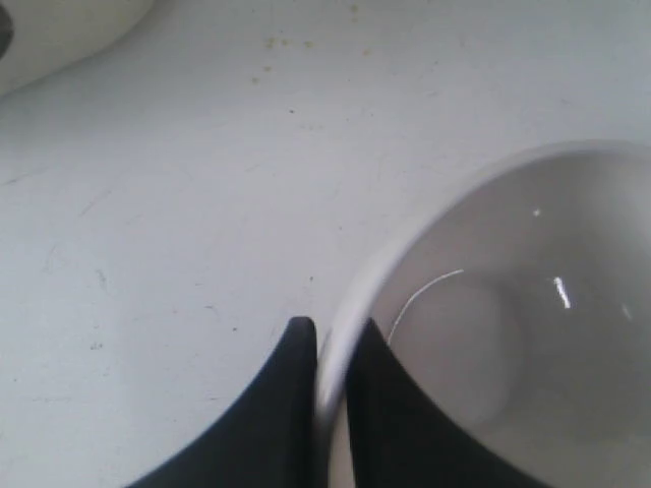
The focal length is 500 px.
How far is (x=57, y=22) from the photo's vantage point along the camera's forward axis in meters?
0.12

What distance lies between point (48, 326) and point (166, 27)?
0.306 feet

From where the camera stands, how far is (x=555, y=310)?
15.1 centimetres

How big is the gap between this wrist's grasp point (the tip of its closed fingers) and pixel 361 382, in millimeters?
34

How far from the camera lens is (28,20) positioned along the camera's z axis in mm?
110

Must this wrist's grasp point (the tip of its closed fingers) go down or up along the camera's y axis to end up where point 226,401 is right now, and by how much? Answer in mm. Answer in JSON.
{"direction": "down", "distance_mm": 20}

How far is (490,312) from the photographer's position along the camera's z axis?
15.2cm

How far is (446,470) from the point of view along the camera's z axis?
2.45 inches

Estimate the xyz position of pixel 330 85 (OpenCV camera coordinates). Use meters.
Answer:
(0.002, -0.042, 0.156)

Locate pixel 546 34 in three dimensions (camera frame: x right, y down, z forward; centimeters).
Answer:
(7.2, -6.1, 16.4)

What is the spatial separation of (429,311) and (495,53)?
8.5 centimetres

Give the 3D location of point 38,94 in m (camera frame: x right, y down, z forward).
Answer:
(-0.083, -0.037, 0.146)

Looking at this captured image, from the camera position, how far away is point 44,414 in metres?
0.14

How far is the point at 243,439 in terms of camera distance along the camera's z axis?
7.0 cm

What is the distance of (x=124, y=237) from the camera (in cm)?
14.6

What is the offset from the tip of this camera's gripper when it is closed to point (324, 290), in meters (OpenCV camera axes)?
(-0.001, -0.011, 0.032)

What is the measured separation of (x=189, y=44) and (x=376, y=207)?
0.07 meters

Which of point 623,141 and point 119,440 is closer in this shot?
point 119,440

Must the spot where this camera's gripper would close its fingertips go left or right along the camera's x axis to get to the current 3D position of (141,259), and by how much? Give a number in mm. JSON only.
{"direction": "left", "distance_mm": 55}

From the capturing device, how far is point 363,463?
0.215 feet

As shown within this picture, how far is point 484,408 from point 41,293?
0.13 meters

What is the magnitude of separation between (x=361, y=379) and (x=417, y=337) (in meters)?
0.07

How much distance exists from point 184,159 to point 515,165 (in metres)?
0.10
